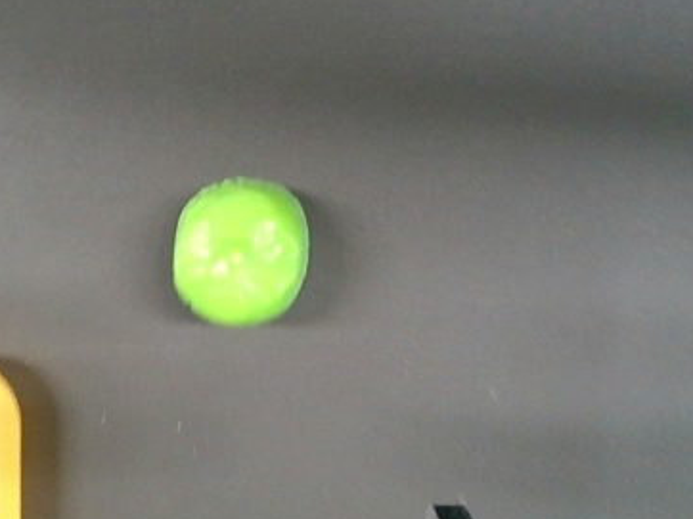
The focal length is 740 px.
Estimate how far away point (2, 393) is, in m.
0.393
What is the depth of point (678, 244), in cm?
39.9
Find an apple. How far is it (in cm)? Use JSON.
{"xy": [242, 251], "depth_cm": 33.8}
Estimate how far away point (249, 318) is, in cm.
35.4
